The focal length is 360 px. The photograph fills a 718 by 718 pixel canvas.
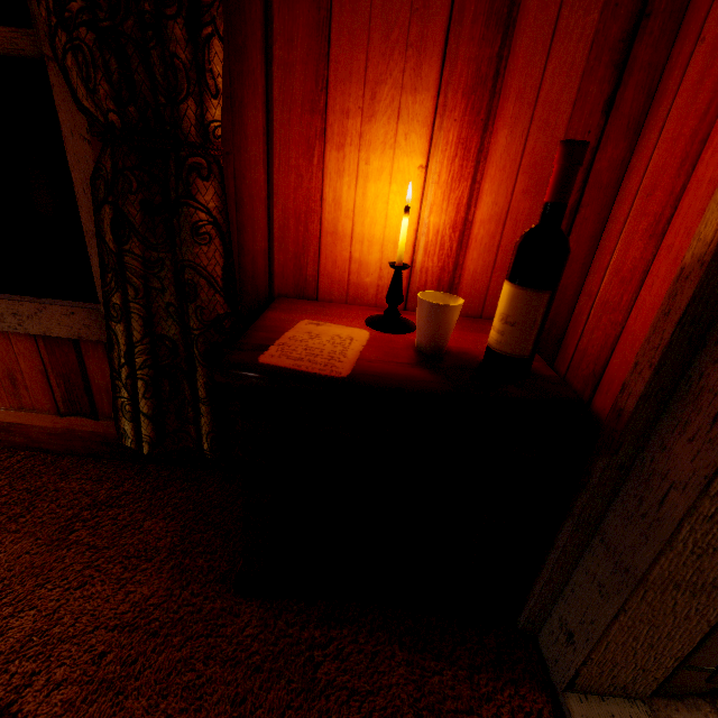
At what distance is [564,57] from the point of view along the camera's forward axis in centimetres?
92

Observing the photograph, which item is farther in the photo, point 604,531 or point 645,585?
point 604,531

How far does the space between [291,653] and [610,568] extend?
86 centimetres

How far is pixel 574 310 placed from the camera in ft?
3.92

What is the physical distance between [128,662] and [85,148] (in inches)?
55.5

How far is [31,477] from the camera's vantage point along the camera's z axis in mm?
1451

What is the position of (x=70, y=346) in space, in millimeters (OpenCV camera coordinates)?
(-1079, -48, 1341)

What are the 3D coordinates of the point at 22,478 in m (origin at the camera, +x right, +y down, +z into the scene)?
(-1.35, 0.48, 1.44)

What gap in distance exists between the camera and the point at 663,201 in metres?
0.88

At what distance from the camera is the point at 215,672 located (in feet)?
3.11

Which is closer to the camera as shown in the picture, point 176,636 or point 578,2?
point 578,2

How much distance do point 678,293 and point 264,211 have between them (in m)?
1.05

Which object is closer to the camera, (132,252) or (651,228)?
(651,228)

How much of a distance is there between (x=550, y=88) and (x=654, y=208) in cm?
41

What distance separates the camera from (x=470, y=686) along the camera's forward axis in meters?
0.98

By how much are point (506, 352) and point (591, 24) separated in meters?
0.86

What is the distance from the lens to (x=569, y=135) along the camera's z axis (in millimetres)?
989

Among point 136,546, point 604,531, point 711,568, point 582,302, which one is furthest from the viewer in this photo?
point 136,546

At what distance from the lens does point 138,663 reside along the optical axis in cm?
95

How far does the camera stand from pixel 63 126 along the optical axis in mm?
1015

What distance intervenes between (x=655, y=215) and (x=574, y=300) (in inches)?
13.1

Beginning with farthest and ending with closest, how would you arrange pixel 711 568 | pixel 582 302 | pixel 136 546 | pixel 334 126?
pixel 136 546 > pixel 582 302 > pixel 334 126 > pixel 711 568

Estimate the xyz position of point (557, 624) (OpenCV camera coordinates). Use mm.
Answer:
(555, 744, 1007)
